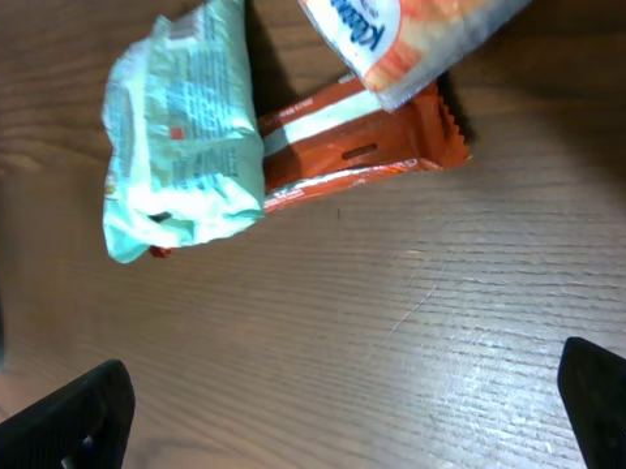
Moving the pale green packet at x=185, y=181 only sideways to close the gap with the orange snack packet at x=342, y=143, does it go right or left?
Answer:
right
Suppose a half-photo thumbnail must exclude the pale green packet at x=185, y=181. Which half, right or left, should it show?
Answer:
right
